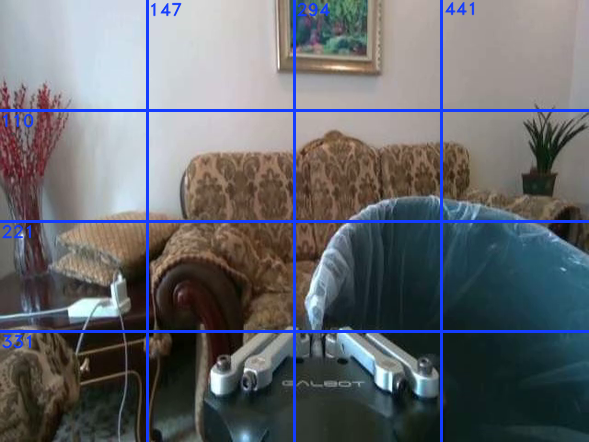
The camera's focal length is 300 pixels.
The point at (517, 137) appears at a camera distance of 2.8 meters.
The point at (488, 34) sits 2.6 meters from the camera.
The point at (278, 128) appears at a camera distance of 2.1 meters.
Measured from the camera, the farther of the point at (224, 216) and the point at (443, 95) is the point at (443, 95).
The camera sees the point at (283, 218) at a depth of 1.8 meters.
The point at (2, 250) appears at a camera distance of 1.7 meters.
